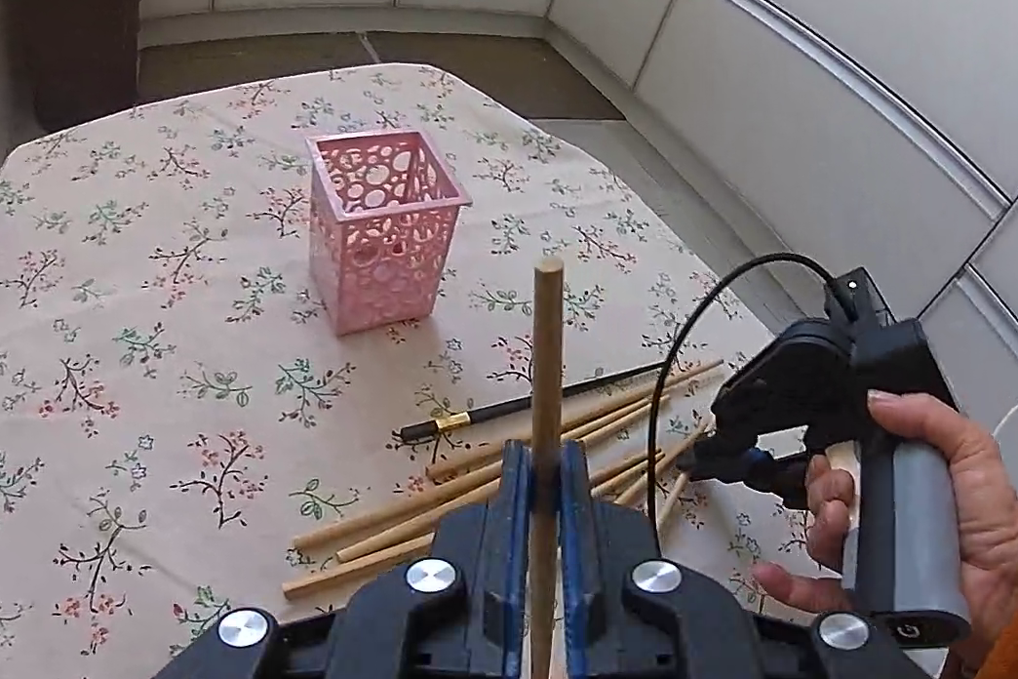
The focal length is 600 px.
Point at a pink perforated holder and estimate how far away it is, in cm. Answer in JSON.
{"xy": [385, 228], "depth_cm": 31.2}
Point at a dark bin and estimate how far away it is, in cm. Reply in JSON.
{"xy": [78, 26], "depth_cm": 61.8}
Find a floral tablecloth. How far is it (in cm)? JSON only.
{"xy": [91, 378], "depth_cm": 27.6}
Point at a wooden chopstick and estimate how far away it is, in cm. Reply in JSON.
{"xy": [546, 348], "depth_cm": 10.9}
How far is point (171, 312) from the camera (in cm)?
32.6
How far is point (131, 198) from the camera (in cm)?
37.1
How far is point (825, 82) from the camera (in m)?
0.830
